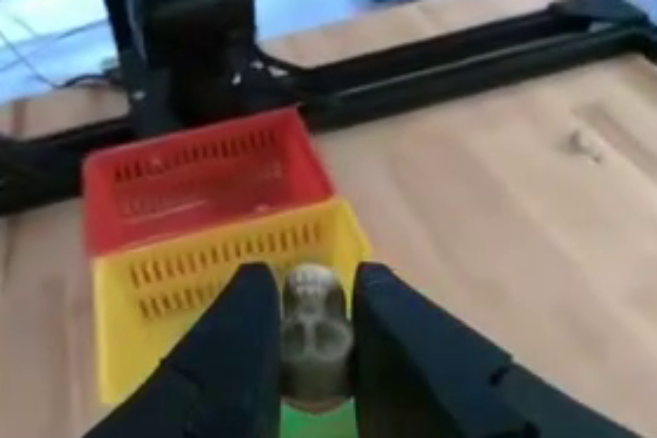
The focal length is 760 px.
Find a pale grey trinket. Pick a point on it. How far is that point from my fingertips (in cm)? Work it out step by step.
Where the fingertips would meet: at (328, 296), depth ≈ 10.9 cm
Pale grey trinket: at (309, 330), depth ≈ 10.4 cm
Ahead = object depth − fingertip depth = 10.4 − 10.9 = -0.5 cm
Right of the fingertips ≈ -0.3 cm
Down from the fingertips ≈ 0.4 cm
Total distance = √(ahead² + right² + down²) = √((-0.5)² + (-0.3)² + 0.4²) = 0.7 cm
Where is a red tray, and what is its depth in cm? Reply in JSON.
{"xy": [201, 180], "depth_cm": 55.5}
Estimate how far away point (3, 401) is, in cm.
43.9
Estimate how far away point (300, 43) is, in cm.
75.3
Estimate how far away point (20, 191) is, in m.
0.580
